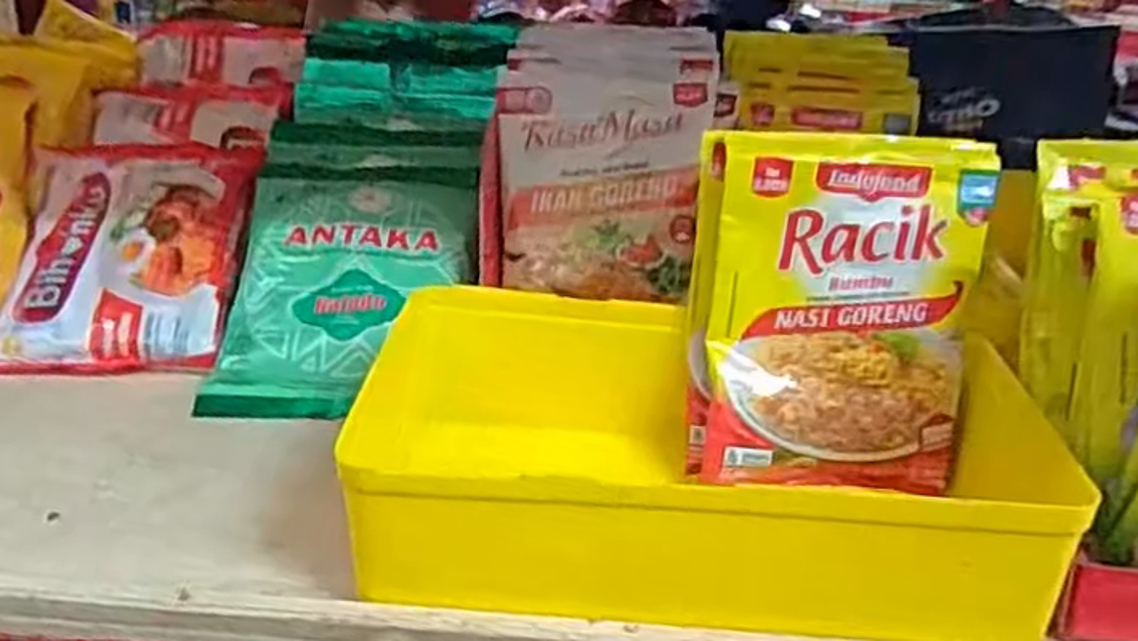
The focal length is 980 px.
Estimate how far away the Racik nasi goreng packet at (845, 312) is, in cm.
36.7
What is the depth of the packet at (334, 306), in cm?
45.8
